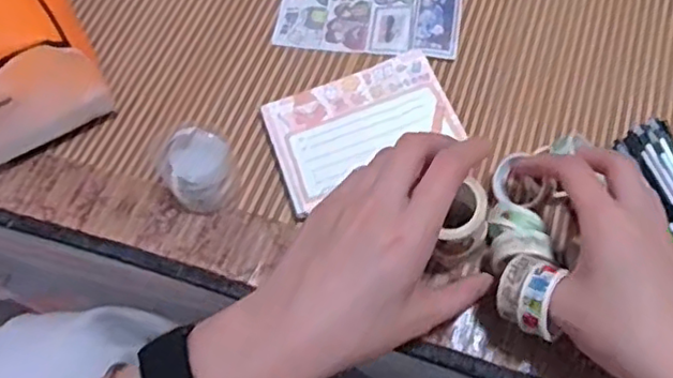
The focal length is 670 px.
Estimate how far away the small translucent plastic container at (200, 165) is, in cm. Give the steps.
Edge pixels: (197, 126), (197, 214)
Actual span ≈ 5.4 cm
Span in pixels = 214 - 126 = 88 px
Distance = focal length × actual span / span in pixels = 670 × 5.4 / 88 = 41.1 cm
